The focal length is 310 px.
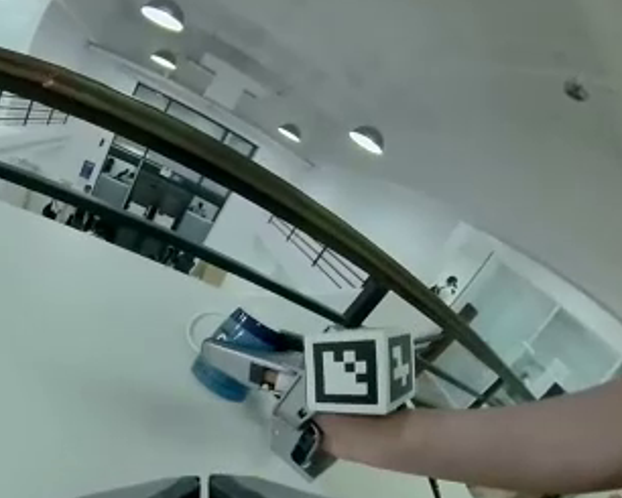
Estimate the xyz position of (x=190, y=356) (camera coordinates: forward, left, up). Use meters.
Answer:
(0.355, 0.151, -0.136)

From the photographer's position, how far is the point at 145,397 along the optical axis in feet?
0.812

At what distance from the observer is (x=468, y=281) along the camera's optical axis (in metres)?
5.543

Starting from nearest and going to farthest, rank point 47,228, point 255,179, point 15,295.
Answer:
1. point 15,295
2. point 47,228
3. point 255,179

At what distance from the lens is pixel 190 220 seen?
309.13 inches

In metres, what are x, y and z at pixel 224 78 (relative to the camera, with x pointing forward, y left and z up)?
(5.910, 1.487, 3.467)

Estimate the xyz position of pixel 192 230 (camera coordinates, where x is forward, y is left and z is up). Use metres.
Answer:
(7.973, 3.120, 0.592)

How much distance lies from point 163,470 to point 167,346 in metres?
0.177

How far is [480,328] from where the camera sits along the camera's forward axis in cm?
531.4

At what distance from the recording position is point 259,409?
355mm

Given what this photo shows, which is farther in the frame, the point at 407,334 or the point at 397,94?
the point at 397,94

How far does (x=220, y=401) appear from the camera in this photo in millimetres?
320

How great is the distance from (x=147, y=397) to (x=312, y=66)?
5927mm

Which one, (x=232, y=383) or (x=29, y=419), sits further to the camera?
(x=232, y=383)

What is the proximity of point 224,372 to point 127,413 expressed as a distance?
0.384ft

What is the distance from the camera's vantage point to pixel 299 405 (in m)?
0.266

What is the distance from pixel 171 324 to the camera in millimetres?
391

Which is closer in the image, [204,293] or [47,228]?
[47,228]

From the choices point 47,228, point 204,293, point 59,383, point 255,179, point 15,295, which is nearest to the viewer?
point 59,383

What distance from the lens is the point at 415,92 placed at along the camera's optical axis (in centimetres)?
457.3

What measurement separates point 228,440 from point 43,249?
377 millimetres

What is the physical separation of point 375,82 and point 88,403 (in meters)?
5.518

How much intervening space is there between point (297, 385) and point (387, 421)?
88 millimetres
